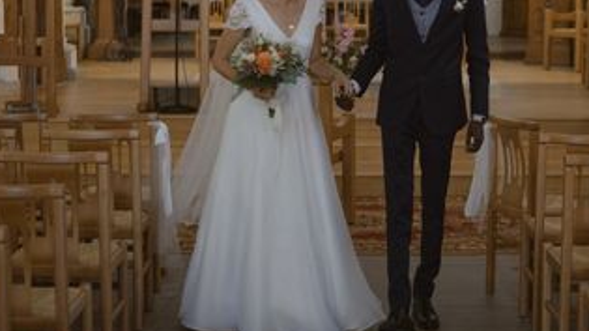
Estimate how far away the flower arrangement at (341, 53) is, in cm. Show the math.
Opposite edges: (347, 26), (347, 75)
True size: about 23.9 cm
Size in the image = 75 - 26 = 49 px
Focal length: about 1390 px
Depth = focal length * true size / size in the image = 1390 * 23.9 / 49 = 678.0 cm
